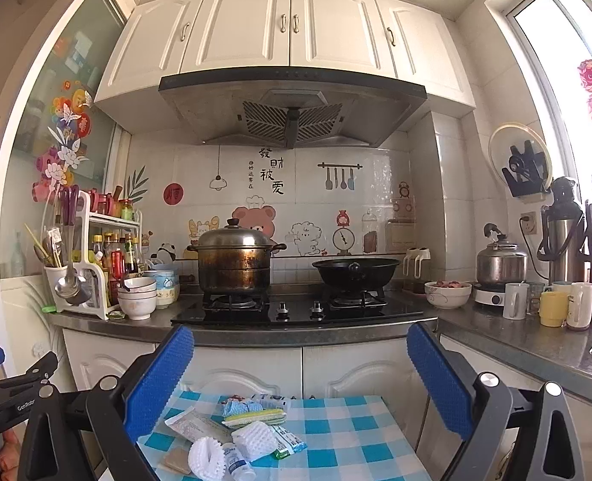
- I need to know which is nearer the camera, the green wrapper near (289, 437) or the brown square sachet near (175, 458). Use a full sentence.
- When the green wrapper near (289, 437) and the brown square sachet near (175, 458) are compared by distance to the camera, the closer is the brown square sachet.
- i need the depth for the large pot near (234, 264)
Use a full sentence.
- Seen from the camera, the large pot near (234, 264) lies at a depth of 79.7 cm.
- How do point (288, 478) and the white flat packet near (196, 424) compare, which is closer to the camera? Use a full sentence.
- Of point (288, 478) and the white flat packet near (196, 424), the camera is closer to point (288, 478).
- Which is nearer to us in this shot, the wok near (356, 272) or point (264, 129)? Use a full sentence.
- In this photo, of the wok near (356, 272) and point (264, 129), the one closer to the camera is the wok near (356, 272).
